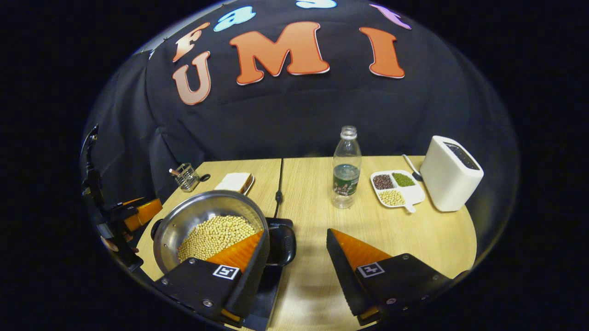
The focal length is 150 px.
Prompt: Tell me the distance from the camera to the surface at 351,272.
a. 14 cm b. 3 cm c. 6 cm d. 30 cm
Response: c

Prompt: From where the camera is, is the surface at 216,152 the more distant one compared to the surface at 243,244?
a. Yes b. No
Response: a

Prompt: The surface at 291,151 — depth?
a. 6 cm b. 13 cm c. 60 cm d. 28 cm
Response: c

